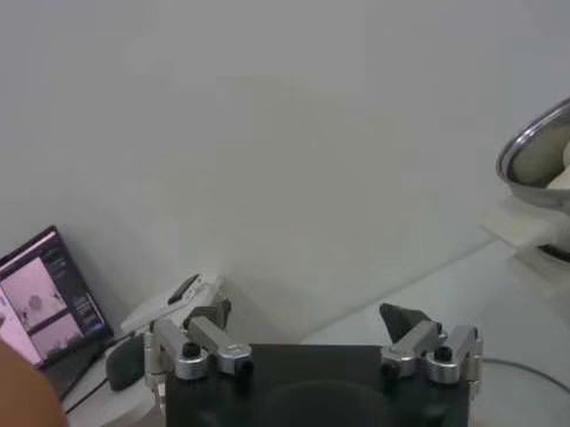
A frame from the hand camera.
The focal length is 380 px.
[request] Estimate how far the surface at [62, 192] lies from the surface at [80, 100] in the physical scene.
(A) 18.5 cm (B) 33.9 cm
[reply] (A)
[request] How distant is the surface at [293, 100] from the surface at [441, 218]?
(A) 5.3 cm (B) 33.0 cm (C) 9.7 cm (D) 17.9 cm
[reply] (B)
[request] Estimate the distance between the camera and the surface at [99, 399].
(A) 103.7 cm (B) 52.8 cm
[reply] (B)
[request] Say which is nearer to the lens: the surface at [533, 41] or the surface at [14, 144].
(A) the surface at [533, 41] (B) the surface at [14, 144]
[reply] (A)
